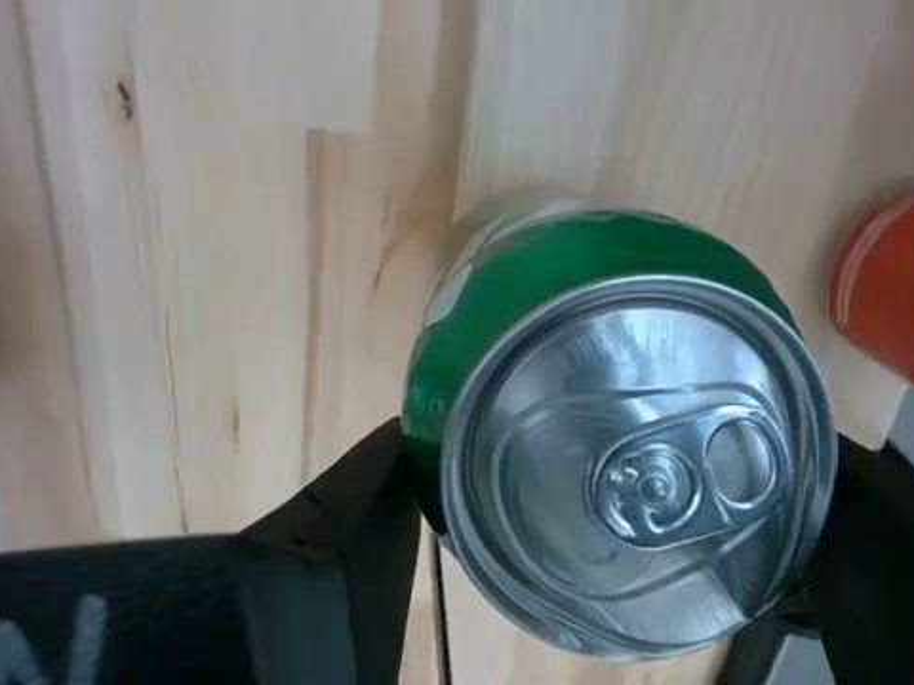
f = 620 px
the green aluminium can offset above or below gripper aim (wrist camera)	19 millimetres up
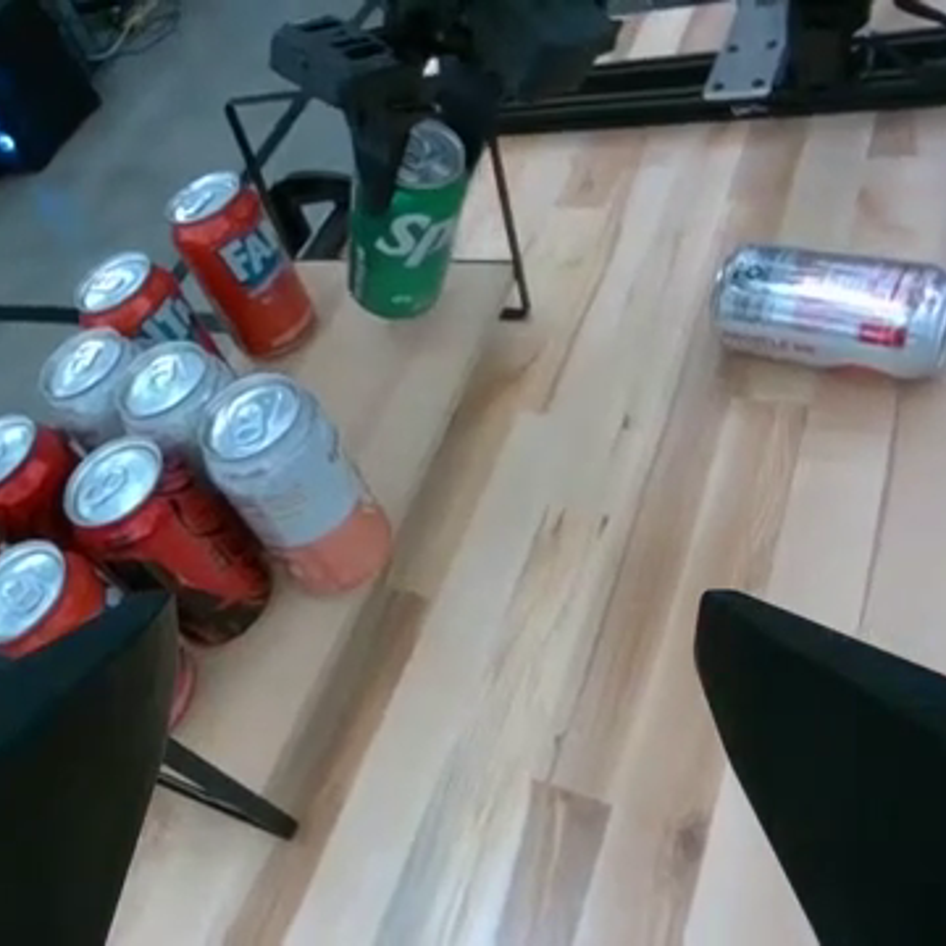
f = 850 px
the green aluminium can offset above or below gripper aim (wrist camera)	18 millimetres up
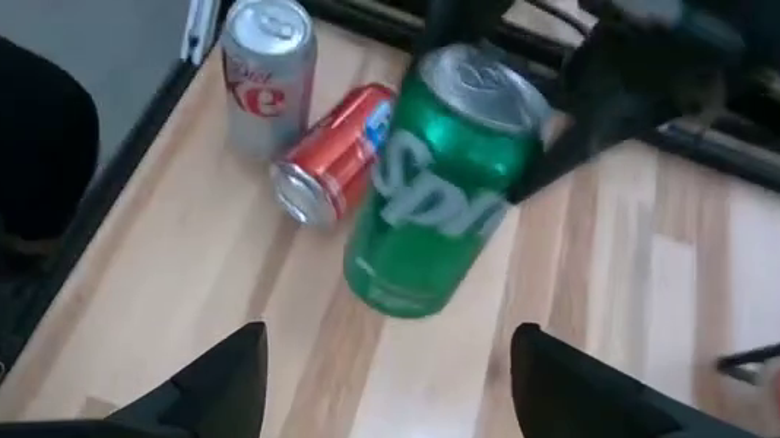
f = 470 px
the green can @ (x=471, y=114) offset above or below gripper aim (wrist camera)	47 millimetres up
